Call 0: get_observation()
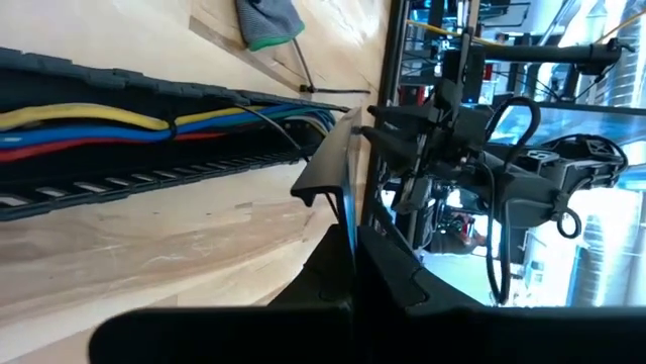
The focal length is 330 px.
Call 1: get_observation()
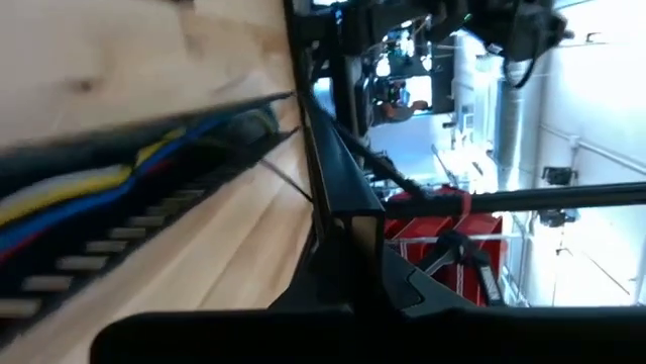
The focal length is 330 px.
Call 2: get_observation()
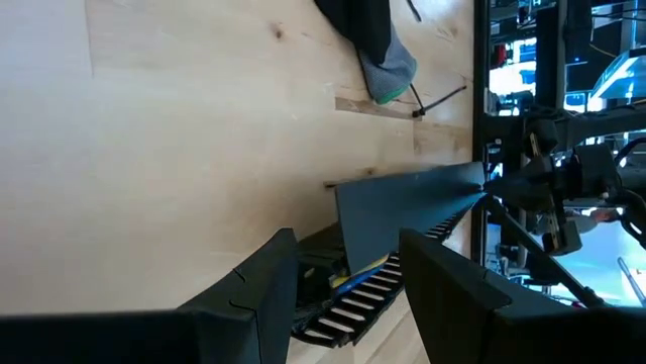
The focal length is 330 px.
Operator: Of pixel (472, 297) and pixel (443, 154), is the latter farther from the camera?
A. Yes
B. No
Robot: A. Yes
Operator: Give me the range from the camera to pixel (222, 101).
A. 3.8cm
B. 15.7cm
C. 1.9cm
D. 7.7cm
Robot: B. 15.7cm
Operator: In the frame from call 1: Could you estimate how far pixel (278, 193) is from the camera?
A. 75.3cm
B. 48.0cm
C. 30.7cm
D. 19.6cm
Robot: B. 48.0cm
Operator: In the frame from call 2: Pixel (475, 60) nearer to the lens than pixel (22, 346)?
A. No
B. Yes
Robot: A. No
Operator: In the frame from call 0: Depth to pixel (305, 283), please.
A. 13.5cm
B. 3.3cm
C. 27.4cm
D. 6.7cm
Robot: D. 6.7cm
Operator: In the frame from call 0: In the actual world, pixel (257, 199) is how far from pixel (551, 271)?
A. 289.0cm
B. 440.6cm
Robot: B. 440.6cm
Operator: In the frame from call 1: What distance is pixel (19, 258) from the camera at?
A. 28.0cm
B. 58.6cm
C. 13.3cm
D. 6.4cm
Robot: C. 13.3cm
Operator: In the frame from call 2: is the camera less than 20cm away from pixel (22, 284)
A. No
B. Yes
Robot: B. Yes
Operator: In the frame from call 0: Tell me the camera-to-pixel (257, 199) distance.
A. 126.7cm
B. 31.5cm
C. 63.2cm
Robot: B. 31.5cm
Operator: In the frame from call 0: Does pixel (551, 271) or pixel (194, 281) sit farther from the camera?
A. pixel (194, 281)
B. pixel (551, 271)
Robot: B. pixel (551, 271)
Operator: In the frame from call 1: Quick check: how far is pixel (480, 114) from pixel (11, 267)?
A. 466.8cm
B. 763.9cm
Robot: A. 466.8cm
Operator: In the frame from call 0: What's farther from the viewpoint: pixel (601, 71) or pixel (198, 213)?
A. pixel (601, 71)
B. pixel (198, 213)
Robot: A. pixel (601, 71)
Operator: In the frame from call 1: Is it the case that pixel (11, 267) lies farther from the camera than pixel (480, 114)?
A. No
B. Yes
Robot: A. No
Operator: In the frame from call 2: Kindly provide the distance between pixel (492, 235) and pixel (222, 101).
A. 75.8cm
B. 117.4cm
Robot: A. 75.8cm
